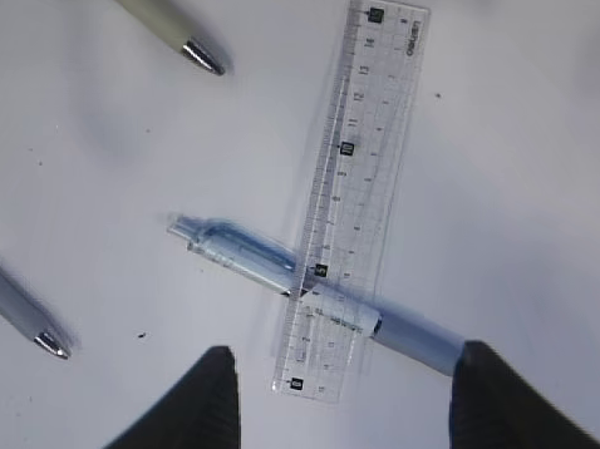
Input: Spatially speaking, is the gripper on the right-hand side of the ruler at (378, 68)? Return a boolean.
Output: False
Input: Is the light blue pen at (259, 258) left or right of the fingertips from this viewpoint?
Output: left
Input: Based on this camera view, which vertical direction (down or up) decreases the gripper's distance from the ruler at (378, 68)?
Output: up
